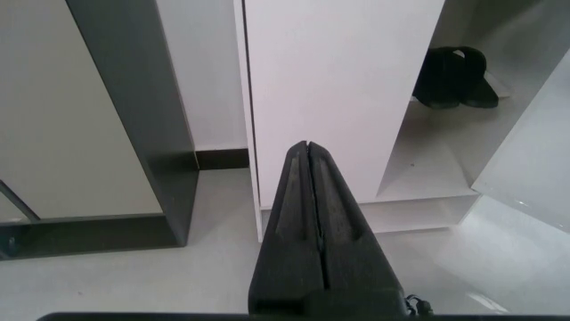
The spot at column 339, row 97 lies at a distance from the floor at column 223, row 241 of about 0.411m.
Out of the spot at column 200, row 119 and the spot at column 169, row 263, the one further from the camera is the spot at column 200, row 119.
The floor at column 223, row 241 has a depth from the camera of 0.638m.
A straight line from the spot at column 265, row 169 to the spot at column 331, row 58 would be 0.200m long.
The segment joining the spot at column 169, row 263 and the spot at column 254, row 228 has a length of 0.188m.
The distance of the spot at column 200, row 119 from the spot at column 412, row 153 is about 0.490m.
